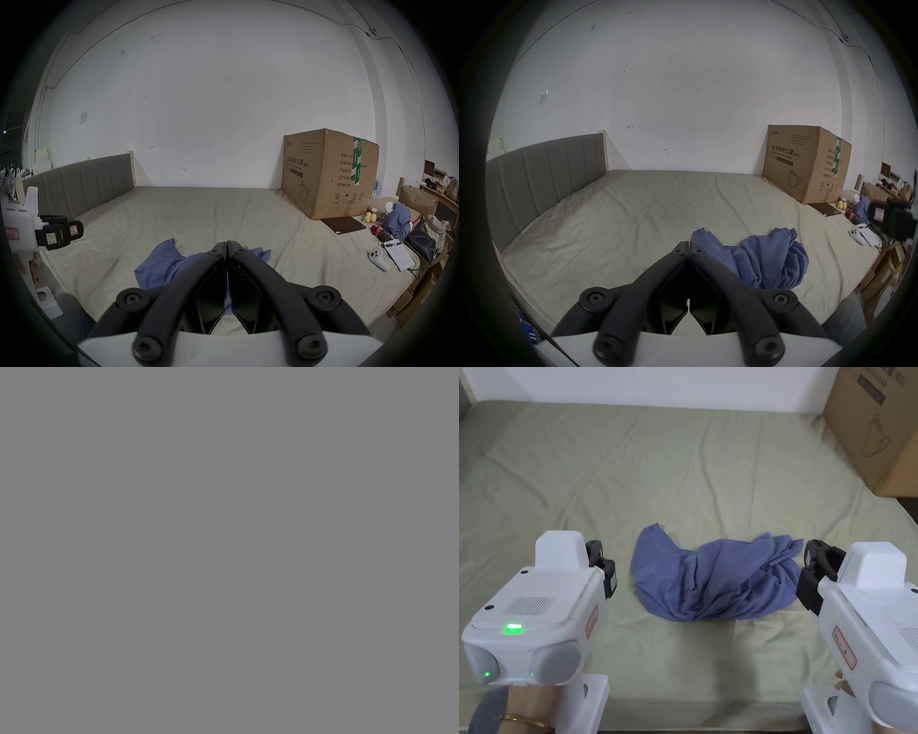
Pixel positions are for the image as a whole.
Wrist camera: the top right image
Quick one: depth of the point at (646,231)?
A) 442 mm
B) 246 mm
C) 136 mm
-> A) 442 mm
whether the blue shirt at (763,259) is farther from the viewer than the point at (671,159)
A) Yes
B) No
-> B) No
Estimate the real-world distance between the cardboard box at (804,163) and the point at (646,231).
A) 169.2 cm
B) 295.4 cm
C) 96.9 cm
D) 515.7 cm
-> C) 96.9 cm
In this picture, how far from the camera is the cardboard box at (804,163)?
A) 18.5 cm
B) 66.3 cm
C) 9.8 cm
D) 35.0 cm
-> B) 66.3 cm
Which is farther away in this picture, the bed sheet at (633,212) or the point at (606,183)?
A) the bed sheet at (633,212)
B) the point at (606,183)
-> B) the point at (606,183)
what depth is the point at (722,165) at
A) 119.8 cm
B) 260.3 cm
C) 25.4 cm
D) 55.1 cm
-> A) 119.8 cm
